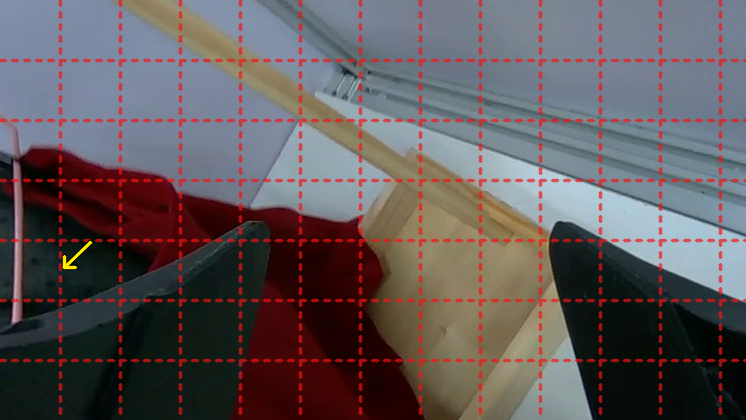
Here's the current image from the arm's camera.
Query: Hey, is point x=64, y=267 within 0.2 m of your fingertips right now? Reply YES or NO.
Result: NO
